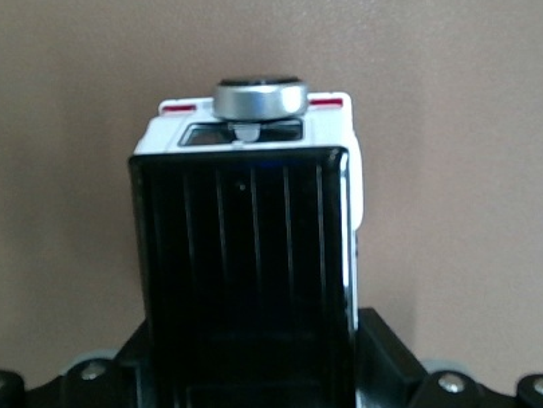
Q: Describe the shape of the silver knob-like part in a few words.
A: Round, like a short cylinder.
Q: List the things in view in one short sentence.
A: A white and black object with a ribbed panel, a silver knob-like part and red marks is in front of a plain brownish surface, with black gripper parts and screws at the bottom.
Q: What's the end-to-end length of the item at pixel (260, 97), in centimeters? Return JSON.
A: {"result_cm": 2.1}
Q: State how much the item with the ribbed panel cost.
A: I can't tell its price from the photo.
